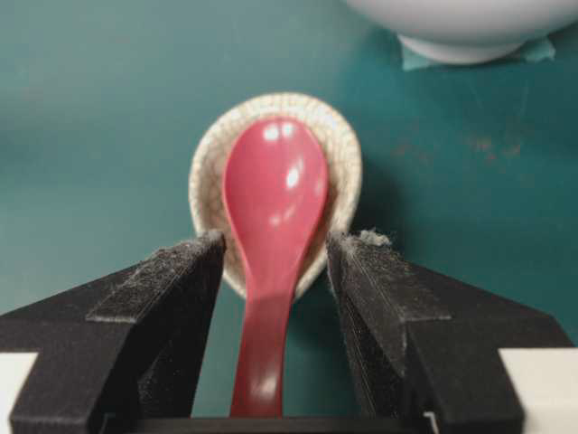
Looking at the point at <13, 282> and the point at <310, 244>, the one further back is the point at <13, 282>.
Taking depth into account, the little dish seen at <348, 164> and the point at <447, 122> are 6.2 centimetres apart.
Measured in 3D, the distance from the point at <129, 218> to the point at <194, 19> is 12.7 centimetres.
